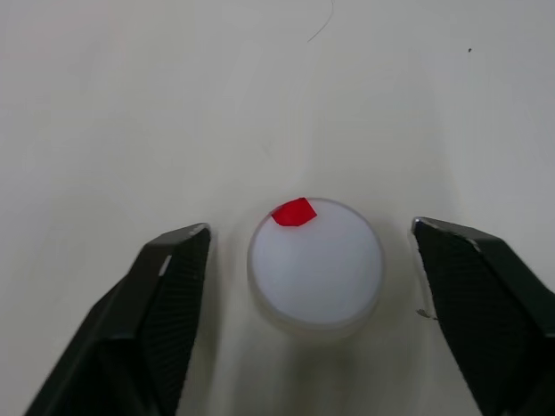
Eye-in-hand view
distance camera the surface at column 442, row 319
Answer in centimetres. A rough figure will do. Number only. 8
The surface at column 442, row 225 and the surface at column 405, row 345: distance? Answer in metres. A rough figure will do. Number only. 0.03
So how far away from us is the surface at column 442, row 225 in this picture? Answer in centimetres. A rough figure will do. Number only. 9
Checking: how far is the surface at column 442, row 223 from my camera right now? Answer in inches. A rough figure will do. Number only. 4
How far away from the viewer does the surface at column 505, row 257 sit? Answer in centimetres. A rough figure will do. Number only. 7
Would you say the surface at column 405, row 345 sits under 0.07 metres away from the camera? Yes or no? No
